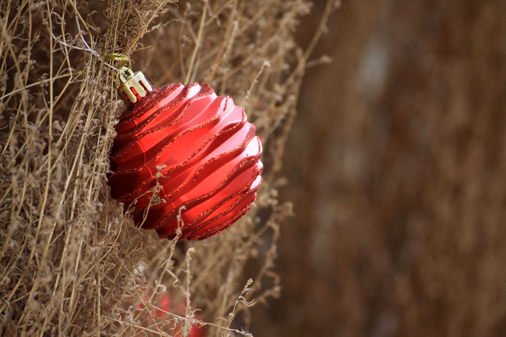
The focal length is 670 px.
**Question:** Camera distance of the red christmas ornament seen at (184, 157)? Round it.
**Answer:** 30 cm

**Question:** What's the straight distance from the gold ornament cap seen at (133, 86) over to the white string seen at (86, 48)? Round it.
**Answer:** 3 cm

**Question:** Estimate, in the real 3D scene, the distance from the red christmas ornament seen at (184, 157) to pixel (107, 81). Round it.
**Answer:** 6 cm

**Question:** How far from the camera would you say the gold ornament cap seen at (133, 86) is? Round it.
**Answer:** 32 cm

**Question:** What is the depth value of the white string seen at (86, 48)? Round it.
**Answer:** 31 cm

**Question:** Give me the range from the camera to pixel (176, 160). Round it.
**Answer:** 30 cm

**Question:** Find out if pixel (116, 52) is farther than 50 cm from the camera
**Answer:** no

